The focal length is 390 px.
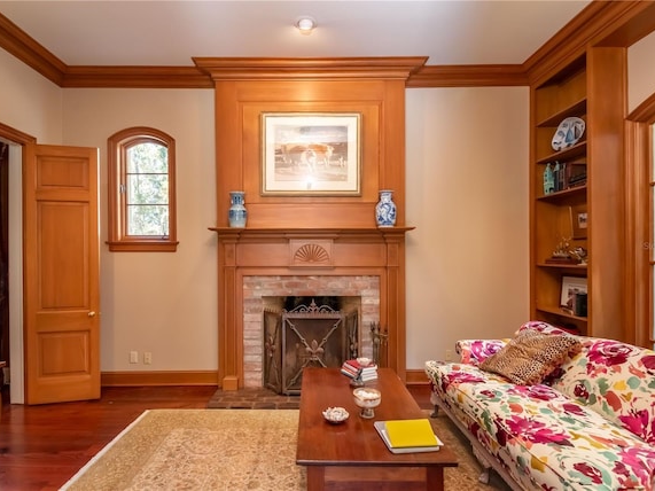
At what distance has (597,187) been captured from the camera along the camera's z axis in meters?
3.10

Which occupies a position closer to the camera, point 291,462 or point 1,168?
point 291,462

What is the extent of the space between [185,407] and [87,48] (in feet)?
10.8

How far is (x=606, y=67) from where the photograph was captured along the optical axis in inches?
121

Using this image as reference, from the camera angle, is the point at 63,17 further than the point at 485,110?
No

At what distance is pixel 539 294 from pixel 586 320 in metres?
0.65

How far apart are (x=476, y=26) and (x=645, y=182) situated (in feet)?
5.82

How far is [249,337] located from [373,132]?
2.35 meters

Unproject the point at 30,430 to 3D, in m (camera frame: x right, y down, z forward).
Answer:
(-2.28, 1.42, 2.90)

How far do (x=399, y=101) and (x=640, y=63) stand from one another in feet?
6.01

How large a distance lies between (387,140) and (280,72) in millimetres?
1221

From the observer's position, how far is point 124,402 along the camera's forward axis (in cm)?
346

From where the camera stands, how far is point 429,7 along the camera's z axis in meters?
2.92

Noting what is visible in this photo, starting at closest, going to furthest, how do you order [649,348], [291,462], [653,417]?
[653,417]
[291,462]
[649,348]

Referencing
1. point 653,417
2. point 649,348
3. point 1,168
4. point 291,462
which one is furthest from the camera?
point 1,168

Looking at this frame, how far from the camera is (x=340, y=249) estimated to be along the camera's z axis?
3.78 metres

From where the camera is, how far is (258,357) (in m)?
3.76

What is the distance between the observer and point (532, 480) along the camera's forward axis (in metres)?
1.74

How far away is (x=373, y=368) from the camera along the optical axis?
2.62 meters

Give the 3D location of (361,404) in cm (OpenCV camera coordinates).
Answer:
(18, 84, 204)

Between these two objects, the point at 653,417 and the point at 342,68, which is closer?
the point at 653,417

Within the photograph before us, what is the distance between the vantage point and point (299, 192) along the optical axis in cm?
377

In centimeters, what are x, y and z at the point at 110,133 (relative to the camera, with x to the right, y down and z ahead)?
(-219, -113, 386)
